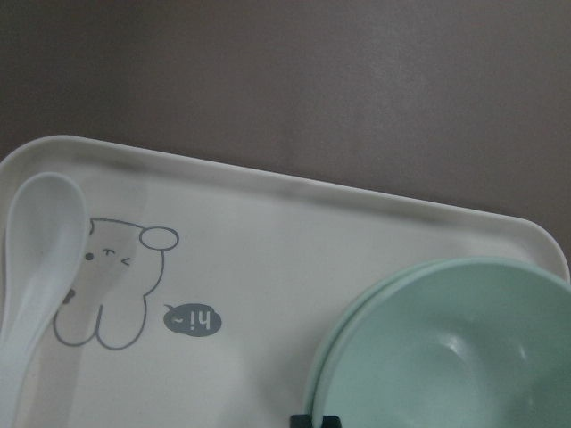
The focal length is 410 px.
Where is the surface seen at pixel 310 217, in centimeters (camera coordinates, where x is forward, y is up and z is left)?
(22.7, 0.0, -1.4)

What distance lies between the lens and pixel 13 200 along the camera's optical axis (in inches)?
7.33

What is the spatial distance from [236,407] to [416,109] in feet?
0.637

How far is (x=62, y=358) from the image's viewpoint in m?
0.197

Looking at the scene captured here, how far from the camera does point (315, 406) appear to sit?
168 millimetres

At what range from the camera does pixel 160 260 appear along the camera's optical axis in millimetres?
211

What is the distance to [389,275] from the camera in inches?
9.04

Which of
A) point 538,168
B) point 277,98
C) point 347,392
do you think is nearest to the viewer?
point 347,392

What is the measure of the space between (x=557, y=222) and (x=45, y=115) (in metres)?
0.298

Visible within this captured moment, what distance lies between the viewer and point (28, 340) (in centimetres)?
18.3

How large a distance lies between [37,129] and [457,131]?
0.233 m

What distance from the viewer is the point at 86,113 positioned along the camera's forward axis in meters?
0.216

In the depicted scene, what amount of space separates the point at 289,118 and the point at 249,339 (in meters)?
0.122

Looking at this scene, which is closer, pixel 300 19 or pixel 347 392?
pixel 347 392

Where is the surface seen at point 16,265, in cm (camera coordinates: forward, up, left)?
(18.9, -2.2, 12.3)

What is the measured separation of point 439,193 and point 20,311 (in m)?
0.224

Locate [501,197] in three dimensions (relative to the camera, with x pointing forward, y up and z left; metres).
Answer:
(0.250, 0.011, -0.130)

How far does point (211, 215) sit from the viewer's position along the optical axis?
0.718ft

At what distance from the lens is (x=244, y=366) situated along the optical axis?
211 millimetres

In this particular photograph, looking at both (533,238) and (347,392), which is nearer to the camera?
(347,392)

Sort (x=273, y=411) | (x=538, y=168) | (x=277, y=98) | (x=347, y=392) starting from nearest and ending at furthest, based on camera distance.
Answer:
(x=347, y=392) < (x=273, y=411) < (x=277, y=98) < (x=538, y=168)

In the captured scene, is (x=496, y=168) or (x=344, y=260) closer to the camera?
(x=344, y=260)

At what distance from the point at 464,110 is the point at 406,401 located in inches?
6.74
